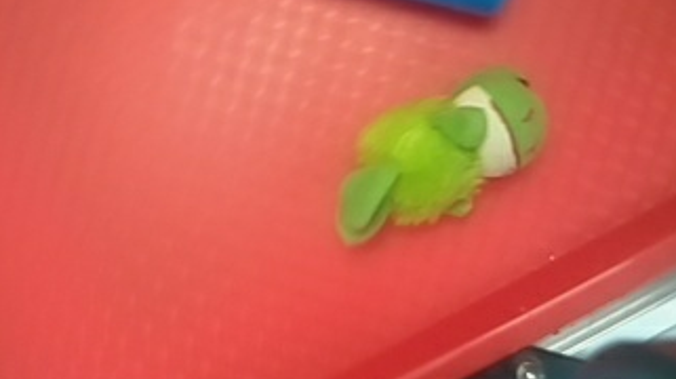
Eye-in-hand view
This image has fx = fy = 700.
How long is the green animal, as best you can tell? No need to be exact. Answer in a sentence.
At its longest, the green animal measures roughly 7 cm.
How far off is the green animal seen at (x=428, y=154) from the red tray seen at (x=22, y=127)? No need to be exact. Answer in a sentence.
From the red tray seen at (x=22, y=127) to the green animal seen at (x=428, y=154) it is 15 cm.
